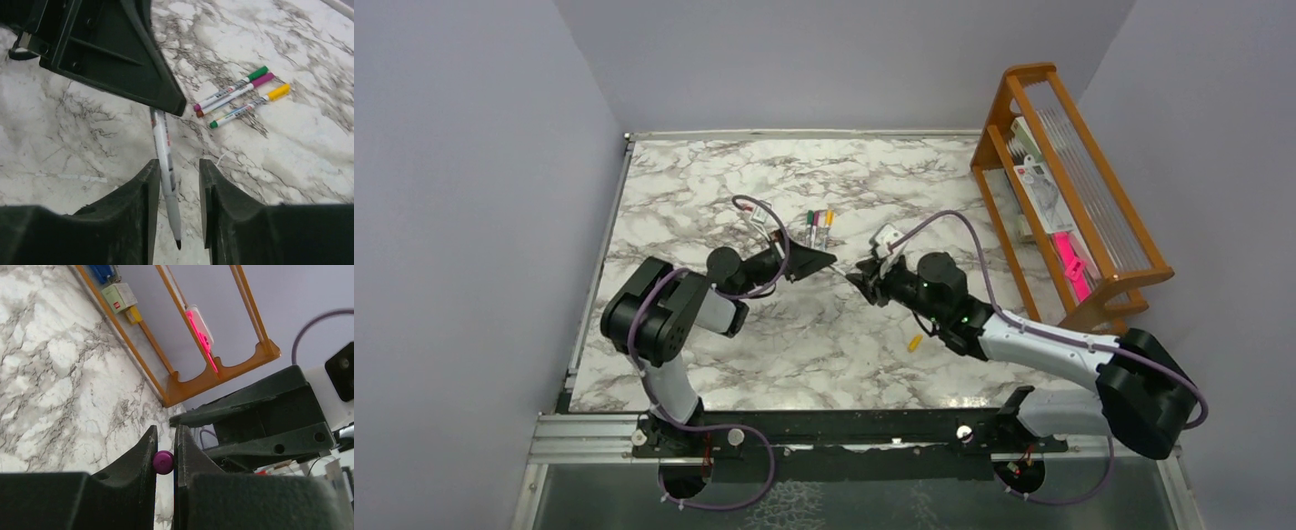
Which is at less depth: the spot at [275, 57] or the uncapped pen @ [166, 160]?
uncapped pen @ [166, 160]
what is distance of the spot at [166, 27] to the camera
(Unit: millimeters) No need to be exact.
427
am i right that the spot at [235, 157] is further from camera than the spot at [131, 210]
Return a boolean.
true
What distance separates the spot at [148, 232] from the camera in millimeters? No need to be exact.
96
nearer the camera? the spot at [303, 99] or the spot at [135, 250]
spot at [135, 250]
What is the Euclidean distance between the spot at [131, 210] and the spot at [166, 27] in millimeters? No need to be exact.
411
Between the spot at [303, 99] and the uncapped pen @ [166, 160], what's the distance in millimeters? No need to be exact.
288
